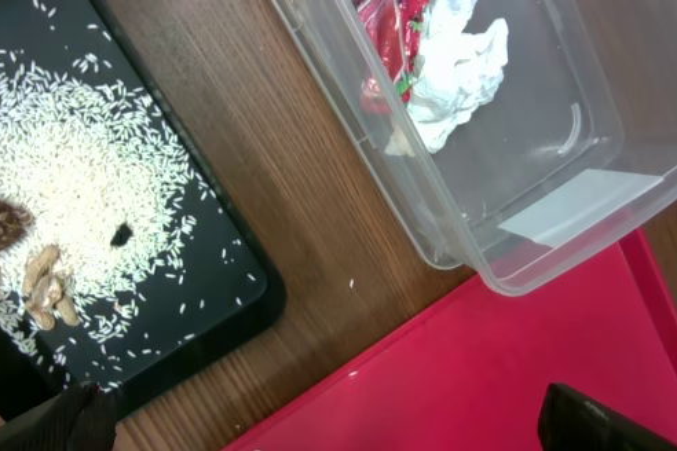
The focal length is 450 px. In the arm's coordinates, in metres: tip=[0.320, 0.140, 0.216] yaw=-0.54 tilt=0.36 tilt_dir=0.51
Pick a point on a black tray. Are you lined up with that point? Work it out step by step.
Black tray: pixel (15, 384)
Going straight down, the gripper lands at: (265, 251)
Gap right in the image: about -0.167 m
Gap up in the image: about -0.086 m
Image right, in the arm's axes = (cos(yaw), sin(yaw)) = (cos(-0.54), sin(-0.54)) = (0.858, -0.514)
Image up, in the arm's axes = (-sin(yaw), cos(yaw)) = (0.514, 0.858)
Move = gap right * image right + gap up * image up = -0.167 * (0.858, -0.514) + (-0.086) * (0.514, 0.858) = (-0.187, 0.012) m
New position = tip + move = (0.320, 0.140) + (-0.187, 0.012) = (0.133, 0.152) m
Length of the move = sqrt((-0.187)^2 + 0.012^2) = 0.187 m
Lined up (within 0.02 m)? 0.187 >= 0.02, so no
